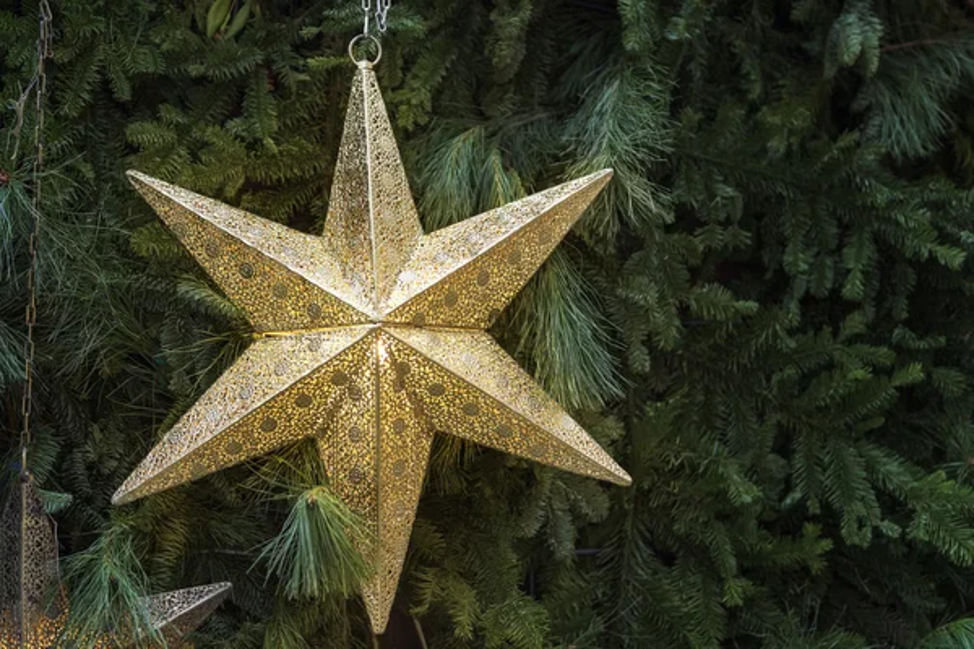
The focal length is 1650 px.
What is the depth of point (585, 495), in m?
1.846
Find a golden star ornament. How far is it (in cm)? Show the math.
Position in the image: (372, 336)
Endpoints: (119, 492), (606, 180)
Apparent size = √((606 - 119)² + (492 - 180)²) = 578 px
True size ≈ 58.0 cm
Distance from the camera = focal length × true size / apparent size = 1650 × 58.0 / 578 = 165.6 cm
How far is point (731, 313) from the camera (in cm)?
186.7
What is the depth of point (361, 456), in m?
1.651
